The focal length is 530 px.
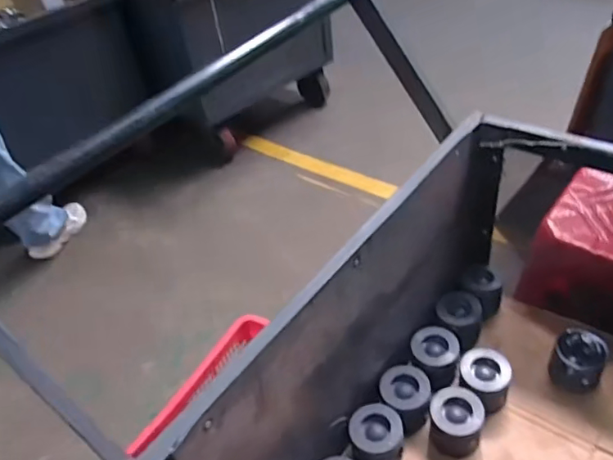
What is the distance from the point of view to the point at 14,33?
71.50 inches

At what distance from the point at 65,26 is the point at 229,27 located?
57.9cm

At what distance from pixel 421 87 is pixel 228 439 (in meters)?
0.637

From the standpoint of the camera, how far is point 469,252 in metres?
1.016

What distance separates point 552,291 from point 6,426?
1313 millimetres

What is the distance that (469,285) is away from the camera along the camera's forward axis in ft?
3.366

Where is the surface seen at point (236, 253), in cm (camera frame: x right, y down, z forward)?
(-21.0, 7.0, 160.4)

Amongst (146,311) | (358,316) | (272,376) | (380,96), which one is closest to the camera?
(272,376)

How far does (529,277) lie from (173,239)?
1.130 metres

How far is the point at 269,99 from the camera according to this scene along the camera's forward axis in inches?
92.96

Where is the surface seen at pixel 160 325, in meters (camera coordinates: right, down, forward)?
(-0.396, 0.258, 1.459)

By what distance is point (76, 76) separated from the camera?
6.479ft

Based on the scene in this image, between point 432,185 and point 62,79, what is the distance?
164.4cm

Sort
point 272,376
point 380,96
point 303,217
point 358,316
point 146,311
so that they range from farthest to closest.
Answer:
point 380,96 → point 303,217 → point 146,311 → point 358,316 → point 272,376

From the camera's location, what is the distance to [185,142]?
2.067 meters

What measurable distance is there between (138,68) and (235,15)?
399mm

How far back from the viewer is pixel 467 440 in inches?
33.61

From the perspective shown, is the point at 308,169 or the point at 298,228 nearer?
the point at 298,228

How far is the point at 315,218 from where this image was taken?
1.644m

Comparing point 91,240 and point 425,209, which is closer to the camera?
point 425,209

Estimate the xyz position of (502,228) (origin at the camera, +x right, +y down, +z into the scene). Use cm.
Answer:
(62.8, -0.4, 169.6)

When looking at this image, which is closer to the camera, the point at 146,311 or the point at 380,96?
the point at 146,311

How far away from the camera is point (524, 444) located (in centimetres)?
86.6
